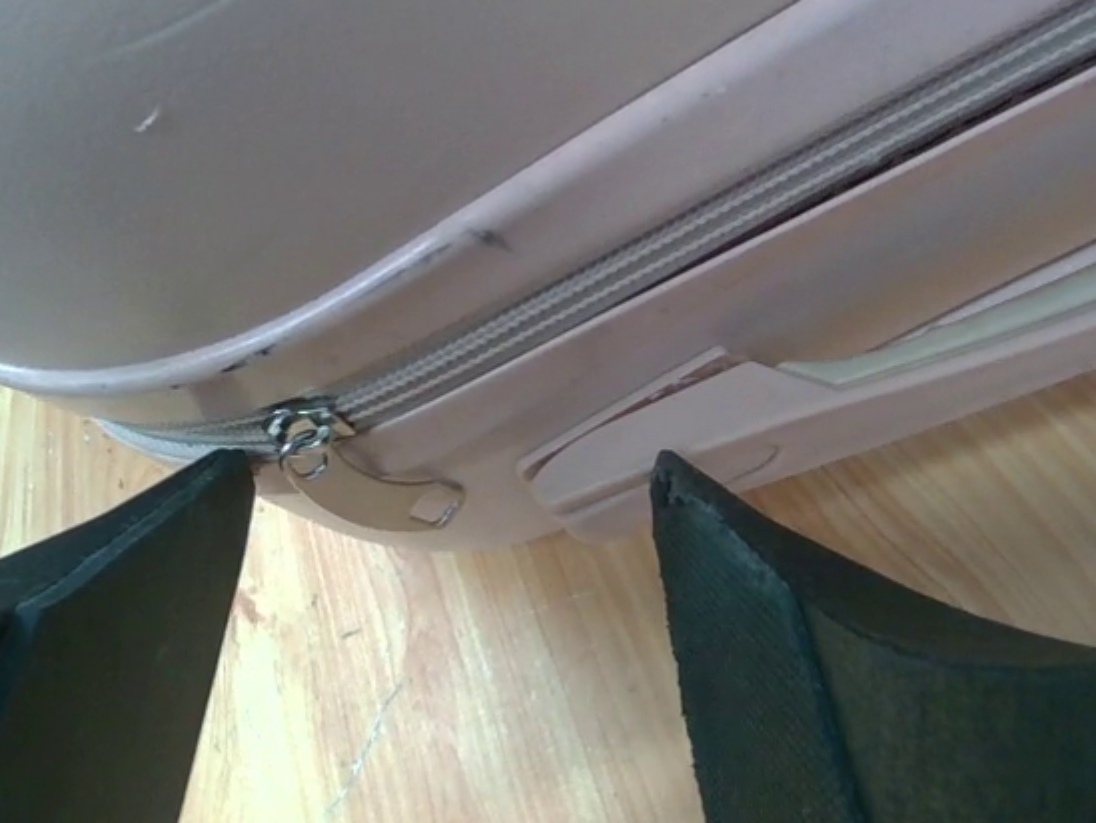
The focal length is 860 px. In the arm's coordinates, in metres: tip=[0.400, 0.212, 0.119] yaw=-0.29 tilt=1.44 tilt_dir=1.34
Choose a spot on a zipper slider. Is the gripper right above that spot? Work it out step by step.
Zipper slider: pixel (376, 502)
Going straight down, the gripper lands at: (442, 470)
Error right in the image ≈ -0.015 m
Error up in the image ≈ -0.002 m
Image right, in the arm's axes = (cos(yaw), sin(yaw)) = (cos(-0.29), sin(-0.29)) = (0.958, -0.286)
Image up, in the arm's axes = (-sin(yaw), cos(yaw)) = (0.286, 0.958)
Move = error right × image right + error up × image up = -0.015 × (0.958, -0.286) + (-0.002) × (0.286, 0.958) = (-0.015, 0.002) m
Target = tip + move = (0.400, 0.212) + (-0.015, 0.002) = (0.385, 0.214) m
Distance to move = √((-0.015)² + 0.002²) = 0.015 m
Lined up (within 0.02 m)? 0.015 < 0.02, so yes
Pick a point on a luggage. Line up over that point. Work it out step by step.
Luggage: pixel (452, 192)
Going straight down, the gripper lands at: (442, 470)
Error right in the image ≈ 0.024 m
Error up in the image ≈ 0.013 m
Image right, in the arm's axes = (cos(yaw), sin(yaw)) = (cos(-0.29), sin(-0.29)) = (0.958, -0.286)
Image up, in the arm's axes = (-sin(yaw), cos(yaw)) = (0.286, 0.958)
Move = error right × image right + error up × image up = 0.024 × (0.958, -0.286) + 0.013 × (0.286, 0.958) = (0.027, 0.006) m
Target = tip + move = (0.400, 0.212) + (0.027, 0.006) = (0.427, 0.218) m
Distance to move = √(0.027² + 0.006²) = 0.028 m
Lined up already (within 0.02 m)? 0.028 ≥ 0.02, so no
